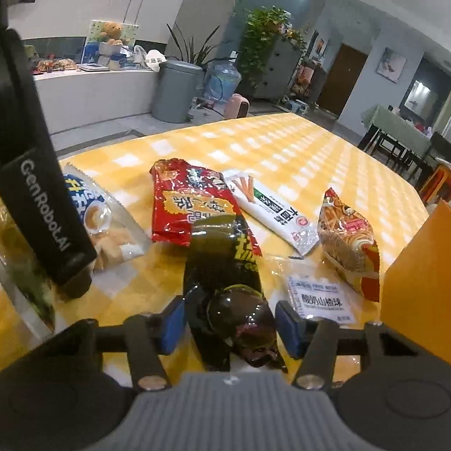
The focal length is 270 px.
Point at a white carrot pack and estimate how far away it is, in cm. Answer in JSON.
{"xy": [254, 198], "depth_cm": 26.8}
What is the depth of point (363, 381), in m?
0.05
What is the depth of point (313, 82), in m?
4.57
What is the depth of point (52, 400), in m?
0.04
